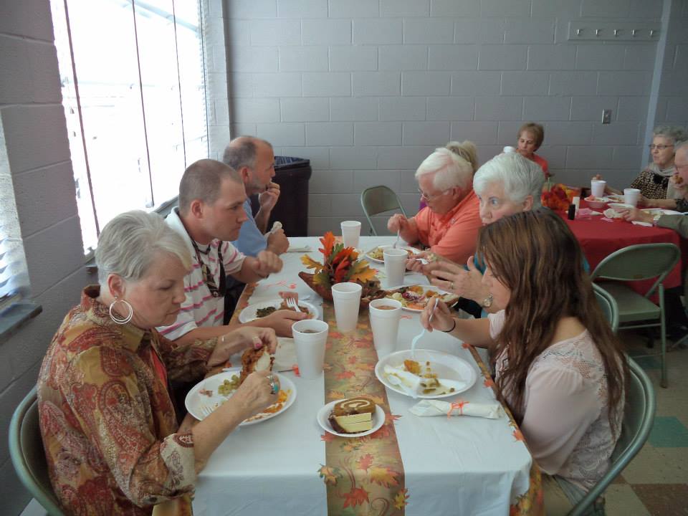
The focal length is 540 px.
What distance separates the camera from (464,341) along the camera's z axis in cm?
170

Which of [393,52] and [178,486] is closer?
[178,486]

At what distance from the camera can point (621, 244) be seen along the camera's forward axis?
308 centimetres

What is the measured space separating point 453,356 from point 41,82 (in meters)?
1.60

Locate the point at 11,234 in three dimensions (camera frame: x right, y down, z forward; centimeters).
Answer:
(-101, -7, 164)

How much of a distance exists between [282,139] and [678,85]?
3.61 meters

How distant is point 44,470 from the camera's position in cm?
118

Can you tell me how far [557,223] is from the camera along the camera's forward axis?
54.0 inches

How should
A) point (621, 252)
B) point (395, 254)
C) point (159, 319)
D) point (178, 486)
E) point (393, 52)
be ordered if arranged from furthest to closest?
point (393, 52)
point (621, 252)
point (395, 254)
point (159, 319)
point (178, 486)

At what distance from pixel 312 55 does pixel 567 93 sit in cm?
234

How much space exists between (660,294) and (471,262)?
4.29 ft

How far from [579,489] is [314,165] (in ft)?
13.5

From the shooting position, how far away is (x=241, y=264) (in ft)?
7.76

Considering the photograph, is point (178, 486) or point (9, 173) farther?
point (9, 173)

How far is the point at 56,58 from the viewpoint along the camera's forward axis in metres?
1.89

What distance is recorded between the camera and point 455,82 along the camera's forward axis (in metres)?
4.89

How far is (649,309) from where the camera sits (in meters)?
2.94

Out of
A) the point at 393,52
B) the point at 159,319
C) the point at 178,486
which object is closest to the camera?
the point at 178,486

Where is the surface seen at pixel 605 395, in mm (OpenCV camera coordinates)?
(620, 325, 1278)

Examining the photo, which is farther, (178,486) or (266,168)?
(266,168)

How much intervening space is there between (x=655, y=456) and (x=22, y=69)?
2956 millimetres

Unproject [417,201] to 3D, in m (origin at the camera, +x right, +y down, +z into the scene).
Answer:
(0.71, -0.54, 5.22)

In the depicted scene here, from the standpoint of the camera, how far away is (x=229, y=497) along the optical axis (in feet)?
3.62
